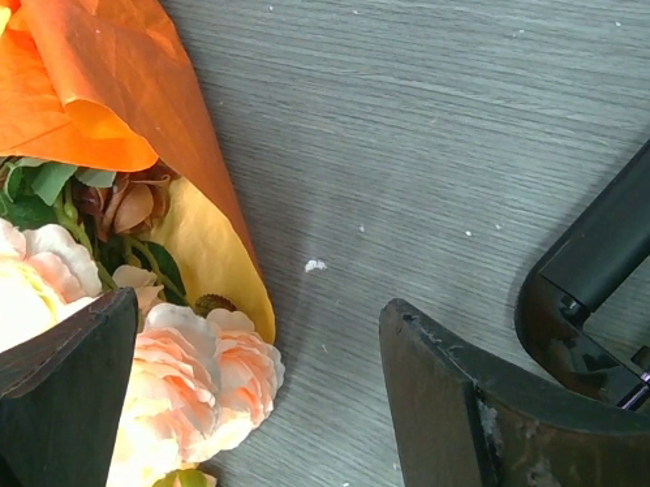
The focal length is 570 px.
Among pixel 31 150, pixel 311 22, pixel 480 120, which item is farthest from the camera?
pixel 311 22

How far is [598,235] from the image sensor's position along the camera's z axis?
20.8 centimetres

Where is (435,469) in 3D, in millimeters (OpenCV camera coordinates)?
(20, 40, 103)

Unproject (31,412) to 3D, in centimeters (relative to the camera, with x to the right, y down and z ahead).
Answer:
(-4.4, 2.6, 8.1)

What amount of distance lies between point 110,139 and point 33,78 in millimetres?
54

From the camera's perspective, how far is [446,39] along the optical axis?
0.254 m

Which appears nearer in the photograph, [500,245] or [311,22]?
[500,245]

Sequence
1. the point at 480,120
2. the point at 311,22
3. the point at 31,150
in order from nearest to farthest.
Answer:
the point at 31,150, the point at 480,120, the point at 311,22

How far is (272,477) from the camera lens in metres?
0.255

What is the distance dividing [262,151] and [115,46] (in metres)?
0.083

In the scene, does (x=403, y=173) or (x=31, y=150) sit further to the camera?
(x=403, y=173)

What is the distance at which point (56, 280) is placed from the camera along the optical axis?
18.7 cm

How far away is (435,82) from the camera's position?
0.830 ft

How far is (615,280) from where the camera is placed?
20.3 centimetres

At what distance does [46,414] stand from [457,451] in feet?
0.218

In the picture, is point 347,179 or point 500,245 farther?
point 347,179

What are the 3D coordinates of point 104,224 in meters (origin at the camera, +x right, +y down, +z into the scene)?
(-0.099, -0.009, 0.245)

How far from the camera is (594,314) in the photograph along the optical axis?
22.3 centimetres

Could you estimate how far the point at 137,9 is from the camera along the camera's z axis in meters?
0.261

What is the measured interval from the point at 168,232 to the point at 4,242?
0.284ft

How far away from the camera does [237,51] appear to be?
0.938ft

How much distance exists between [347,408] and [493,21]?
0.178 m
